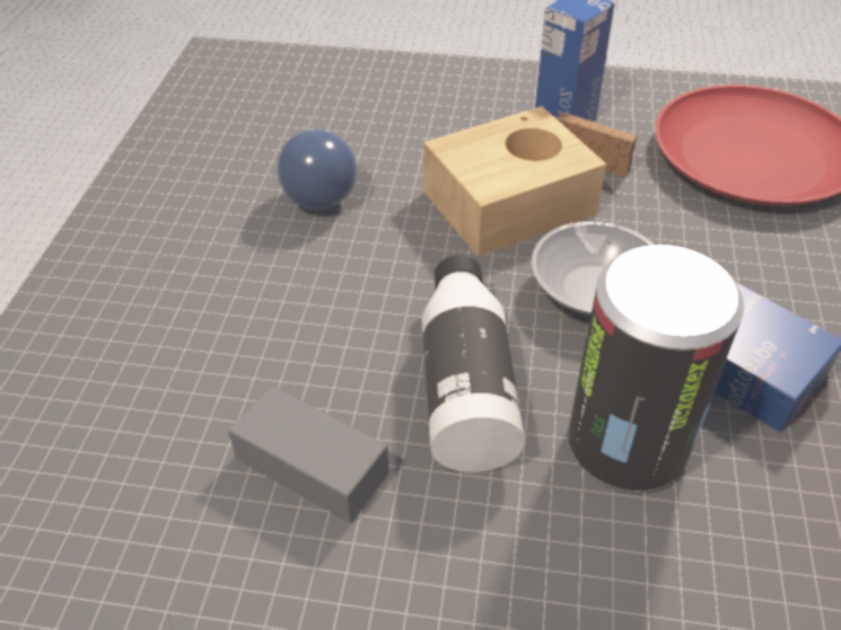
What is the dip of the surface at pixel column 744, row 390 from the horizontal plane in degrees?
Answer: 90
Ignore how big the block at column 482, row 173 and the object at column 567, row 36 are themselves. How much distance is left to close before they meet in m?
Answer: 0.03
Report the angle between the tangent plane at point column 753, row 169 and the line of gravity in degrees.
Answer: 90
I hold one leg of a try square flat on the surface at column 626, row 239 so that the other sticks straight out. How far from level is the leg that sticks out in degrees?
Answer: 36
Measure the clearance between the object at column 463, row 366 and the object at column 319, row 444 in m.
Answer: 0.02
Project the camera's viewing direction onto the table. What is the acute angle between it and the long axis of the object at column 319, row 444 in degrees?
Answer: 58
